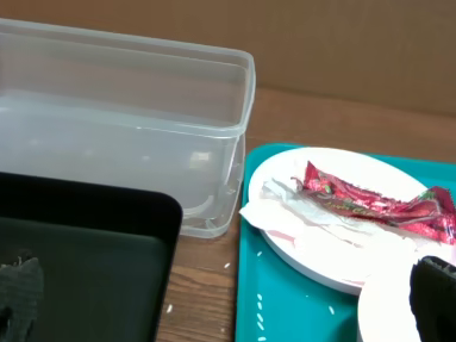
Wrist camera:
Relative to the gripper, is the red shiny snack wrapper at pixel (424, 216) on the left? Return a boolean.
false
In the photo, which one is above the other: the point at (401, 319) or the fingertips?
The fingertips appear above the point at (401, 319) in the photo.
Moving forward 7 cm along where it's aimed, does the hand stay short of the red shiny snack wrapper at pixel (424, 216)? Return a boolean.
true
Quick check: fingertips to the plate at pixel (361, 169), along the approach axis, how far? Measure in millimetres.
The plate at pixel (361, 169) is 284 mm ahead.
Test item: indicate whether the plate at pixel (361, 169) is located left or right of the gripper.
For the plate at pixel (361, 169), it's right.
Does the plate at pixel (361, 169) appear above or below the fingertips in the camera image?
The plate at pixel (361, 169) appears above the fingertips in the camera image.
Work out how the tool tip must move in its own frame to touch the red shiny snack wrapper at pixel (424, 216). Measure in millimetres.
Move the gripper 156 mm to the right, 120 mm down and 176 mm forward.
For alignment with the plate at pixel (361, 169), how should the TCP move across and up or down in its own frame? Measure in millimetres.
Aligning the claw with the plate at pixel (361, 169) in the gripper's own frame takes 142 mm to the right and 143 mm down.
